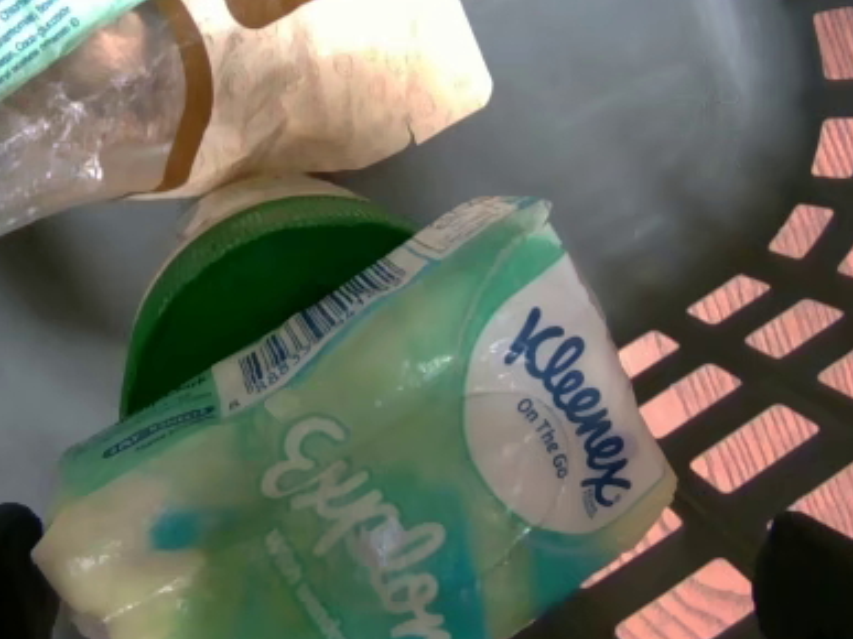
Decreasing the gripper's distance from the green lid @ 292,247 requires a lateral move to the left.
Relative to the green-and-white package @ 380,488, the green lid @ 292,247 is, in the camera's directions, 0.5 in left, 1.2 in up and 0.9 in forward.
